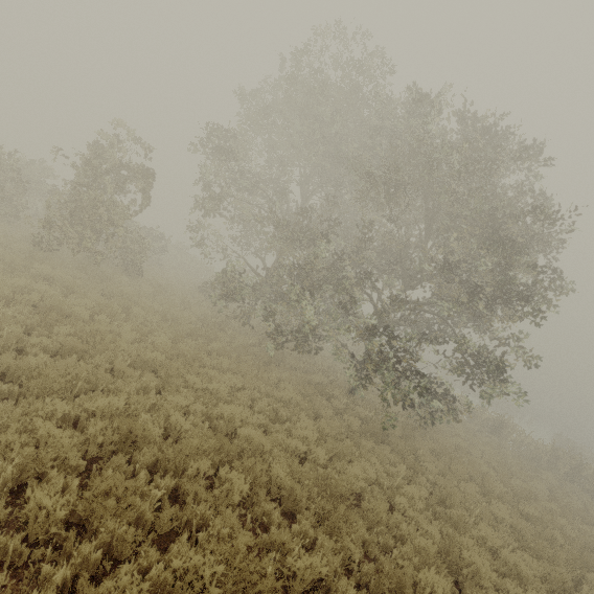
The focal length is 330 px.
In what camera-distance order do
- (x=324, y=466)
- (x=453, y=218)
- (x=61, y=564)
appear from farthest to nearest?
(x=453, y=218)
(x=324, y=466)
(x=61, y=564)

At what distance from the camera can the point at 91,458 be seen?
5.42 metres

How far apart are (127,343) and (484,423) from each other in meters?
23.1

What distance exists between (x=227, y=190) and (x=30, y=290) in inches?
366

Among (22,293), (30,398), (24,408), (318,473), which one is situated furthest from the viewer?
(22,293)

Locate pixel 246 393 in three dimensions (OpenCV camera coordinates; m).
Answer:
(-1.39, 2.66, 9.33)

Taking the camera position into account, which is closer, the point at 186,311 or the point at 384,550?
the point at 384,550

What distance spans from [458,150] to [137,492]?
36.5 feet

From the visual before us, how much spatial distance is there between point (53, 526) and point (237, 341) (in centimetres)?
1060

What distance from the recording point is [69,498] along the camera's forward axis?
4.23 m

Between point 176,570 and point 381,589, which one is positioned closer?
point 176,570

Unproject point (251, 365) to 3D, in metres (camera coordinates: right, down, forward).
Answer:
(-1.55, 2.34, 11.56)

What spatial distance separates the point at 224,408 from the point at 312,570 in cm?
397

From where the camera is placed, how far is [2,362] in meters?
6.18

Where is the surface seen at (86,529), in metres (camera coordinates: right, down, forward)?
(-2.64, 2.92, 4.30)

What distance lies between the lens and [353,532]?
617 cm

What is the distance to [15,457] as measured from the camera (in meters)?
4.23

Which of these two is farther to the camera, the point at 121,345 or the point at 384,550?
the point at 121,345

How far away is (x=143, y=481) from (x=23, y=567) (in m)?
1.48

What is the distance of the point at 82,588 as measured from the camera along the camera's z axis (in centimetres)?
333

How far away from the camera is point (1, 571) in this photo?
3.50 metres

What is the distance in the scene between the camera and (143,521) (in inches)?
180

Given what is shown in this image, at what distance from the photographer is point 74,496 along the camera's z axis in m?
4.17
